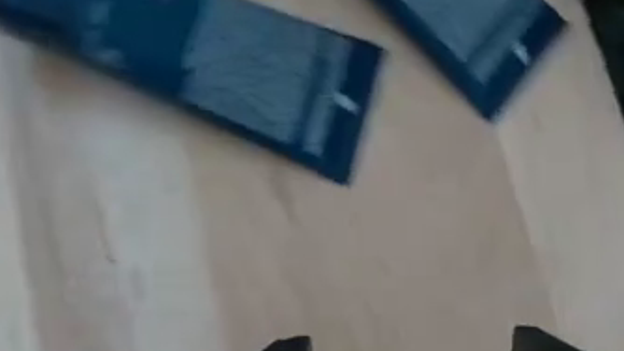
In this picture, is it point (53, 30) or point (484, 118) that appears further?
point (484, 118)

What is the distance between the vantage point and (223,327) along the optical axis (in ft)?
0.520

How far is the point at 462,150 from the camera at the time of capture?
180mm

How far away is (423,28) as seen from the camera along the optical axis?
0.181 meters

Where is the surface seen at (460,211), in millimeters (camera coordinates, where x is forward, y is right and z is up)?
(174, 43, -11)

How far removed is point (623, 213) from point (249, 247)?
113mm

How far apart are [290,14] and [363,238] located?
0.238ft

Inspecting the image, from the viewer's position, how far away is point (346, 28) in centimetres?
19.0

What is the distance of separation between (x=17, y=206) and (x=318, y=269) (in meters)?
0.081

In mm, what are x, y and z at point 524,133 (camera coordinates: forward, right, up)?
(184, 65, 13)

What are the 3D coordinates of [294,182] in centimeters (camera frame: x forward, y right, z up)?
(17.3, -0.5, -0.2)

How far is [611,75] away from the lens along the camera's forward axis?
19.3 cm

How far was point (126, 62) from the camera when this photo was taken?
6.31 inches

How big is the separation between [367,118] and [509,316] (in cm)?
7.0

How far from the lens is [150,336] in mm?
156

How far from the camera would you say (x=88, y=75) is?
0.584 ft

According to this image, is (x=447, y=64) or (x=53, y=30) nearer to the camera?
(x=53, y=30)

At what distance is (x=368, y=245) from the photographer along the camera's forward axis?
0.169 metres

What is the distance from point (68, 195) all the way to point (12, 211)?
15mm
